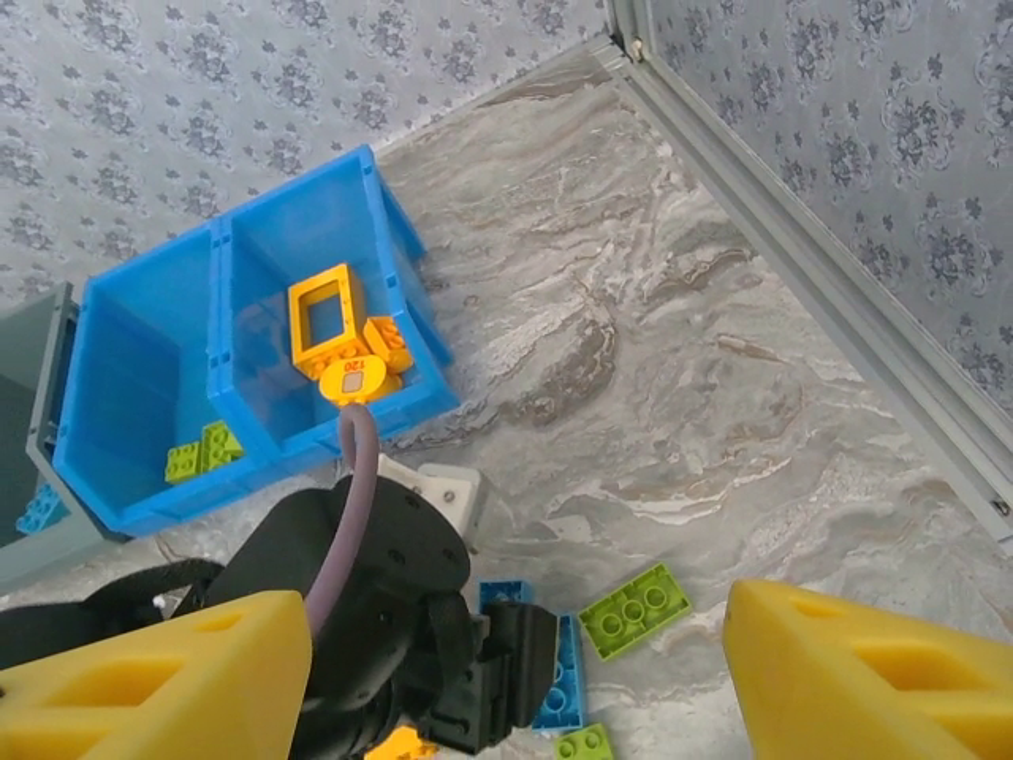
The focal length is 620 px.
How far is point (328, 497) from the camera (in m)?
0.20
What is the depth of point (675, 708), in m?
0.36
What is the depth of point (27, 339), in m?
0.61
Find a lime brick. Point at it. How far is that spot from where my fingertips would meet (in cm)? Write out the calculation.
Where the fingertips would meet: pixel (515, 614), depth ≈ 9.3 cm
Lime brick: pixel (633, 610), depth ≈ 38.7 cm
Ahead = object depth - fingertip depth = 38.7 - 9.3 = 29.4 cm
Right of the fingertips ≈ 7.7 cm
Down from the fingertips ≈ 10.9 cm
Straight-line distance = sqrt(ahead^2 + right^2 + down^2) = sqrt(29.4^2 + 7.7^2 + 10.9^2) = 32.3 cm
